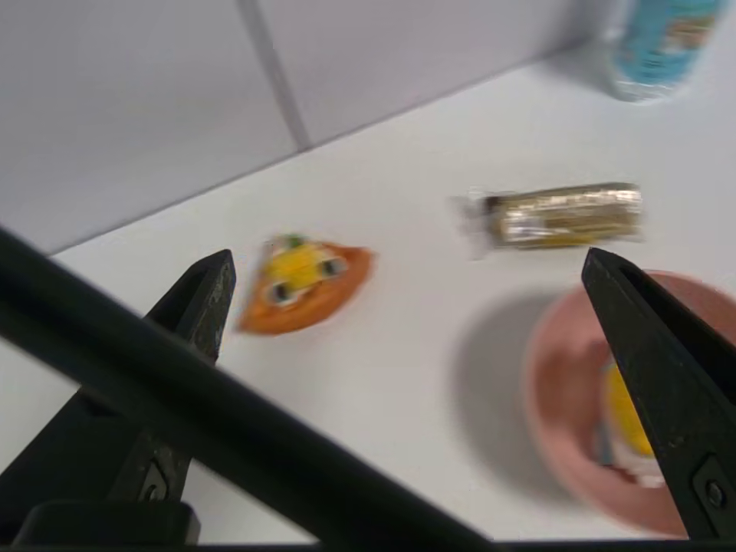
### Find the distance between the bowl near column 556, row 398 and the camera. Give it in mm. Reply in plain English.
It's about 326 mm away.

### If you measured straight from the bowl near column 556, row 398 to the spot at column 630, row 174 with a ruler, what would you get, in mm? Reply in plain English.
They're about 210 mm apart.

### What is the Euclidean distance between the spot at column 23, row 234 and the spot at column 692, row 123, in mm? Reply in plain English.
Around 594 mm, point to point.

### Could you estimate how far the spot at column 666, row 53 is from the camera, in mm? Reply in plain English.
It's 390 mm away.

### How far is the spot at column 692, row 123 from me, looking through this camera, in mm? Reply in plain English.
Roughly 424 mm.

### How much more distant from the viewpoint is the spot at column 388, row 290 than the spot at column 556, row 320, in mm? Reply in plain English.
It's 80 mm farther away.

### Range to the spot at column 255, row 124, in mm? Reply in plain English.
428 mm, roughly.

